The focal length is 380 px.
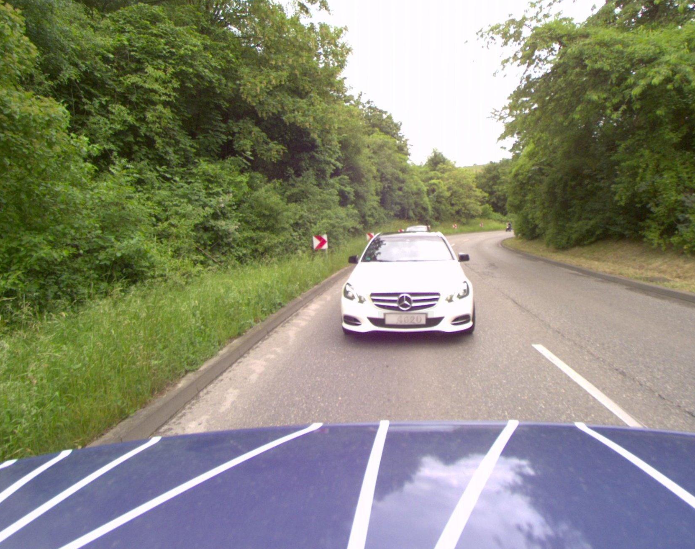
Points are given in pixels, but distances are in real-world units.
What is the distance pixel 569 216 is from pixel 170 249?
56.1ft

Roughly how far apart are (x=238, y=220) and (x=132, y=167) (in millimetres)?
2904

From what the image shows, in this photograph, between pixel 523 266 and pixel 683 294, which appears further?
pixel 523 266

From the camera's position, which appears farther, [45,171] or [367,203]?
[367,203]

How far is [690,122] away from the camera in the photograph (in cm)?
841

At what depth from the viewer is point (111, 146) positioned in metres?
8.56

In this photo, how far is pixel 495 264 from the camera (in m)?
15.2

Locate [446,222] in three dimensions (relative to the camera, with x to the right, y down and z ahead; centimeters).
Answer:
(1432, -749, 5274)

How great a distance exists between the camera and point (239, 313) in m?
5.74

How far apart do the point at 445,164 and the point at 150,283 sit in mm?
56805

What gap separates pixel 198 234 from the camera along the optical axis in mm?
9895

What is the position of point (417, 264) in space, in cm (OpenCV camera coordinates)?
(136, -20, 713)

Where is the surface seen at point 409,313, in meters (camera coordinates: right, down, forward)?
(0.80, 0.47, 4.80)

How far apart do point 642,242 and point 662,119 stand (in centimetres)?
582

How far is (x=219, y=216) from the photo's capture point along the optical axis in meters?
10.4

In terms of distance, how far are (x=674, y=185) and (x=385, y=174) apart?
25.8m

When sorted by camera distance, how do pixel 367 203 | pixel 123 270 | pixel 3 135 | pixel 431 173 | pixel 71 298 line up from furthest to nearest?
pixel 431 173
pixel 367 203
pixel 123 270
pixel 71 298
pixel 3 135

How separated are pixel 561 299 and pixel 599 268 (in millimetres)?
4784

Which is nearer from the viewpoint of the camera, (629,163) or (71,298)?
(71,298)

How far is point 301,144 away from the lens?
66.3 ft

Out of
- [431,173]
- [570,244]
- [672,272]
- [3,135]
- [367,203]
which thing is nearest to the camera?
[3,135]

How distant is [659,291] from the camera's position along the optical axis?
25.2 ft

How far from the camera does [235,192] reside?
11.5 meters
